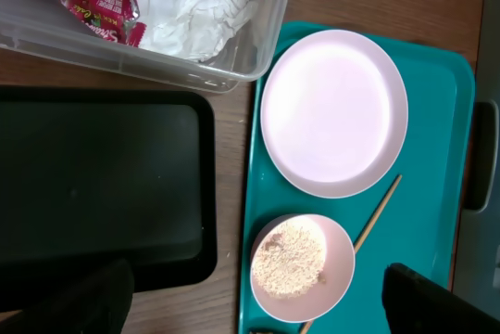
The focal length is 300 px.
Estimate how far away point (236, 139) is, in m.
0.329
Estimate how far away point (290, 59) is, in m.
0.316
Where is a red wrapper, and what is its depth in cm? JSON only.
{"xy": [108, 15], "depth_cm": 23.5}
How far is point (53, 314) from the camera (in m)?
0.060
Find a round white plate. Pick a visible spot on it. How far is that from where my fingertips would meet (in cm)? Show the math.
Where the fingertips would meet: pixel (256, 274), depth ≈ 9.5 cm
Round white plate: pixel (335, 105), depth ≈ 35.1 cm
Forward = object depth − fingertip depth = 35.1 − 9.5 = 25.6 cm
Right of the fingertips ≈ 9.0 cm
Down from the fingertips ≈ -10.7 cm
Distance = √(forward² + right² + down²) = √(25.6² + 9.0² + (-10.7)²) = 29.2 cm
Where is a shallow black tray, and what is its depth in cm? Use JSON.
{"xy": [88, 166], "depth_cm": 28.8}
